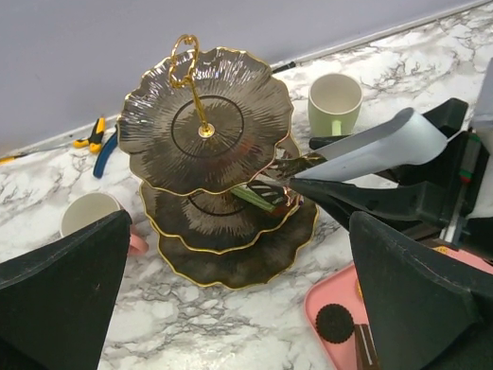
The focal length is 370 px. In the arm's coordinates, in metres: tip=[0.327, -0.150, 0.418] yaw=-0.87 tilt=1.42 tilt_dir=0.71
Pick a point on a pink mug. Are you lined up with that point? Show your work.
Pink mug: at (94, 205)
Spot straight below the gripper: (270, 342)
Offset right in the image ≈ -0.244 m
Offset up in the image ≈ 0.170 m
Image right, in the arm's axes = (cos(yaw), sin(yaw)) = (cos(-0.87), sin(-0.87)) = (0.645, -0.764)
Image up, in the arm's axes = (-sin(yaw), cos(yaw)) = (0.764, 0.645)
Move = offset right × image right + offset up × image up = -0.244 × (0.645, -0.764) + 0.170 × (0.764, 0.645) = (-0.027, 0.296) m
New position = tip + move = (0.327, -0.150) + (-0.027, 0.296) = (0.300, 0.146) m
Distance to move = √((-0.027)² + 0.296²) = 0.297 m
Lined up (within 0.02 m)? 0.297 ≥ 0.02, so no
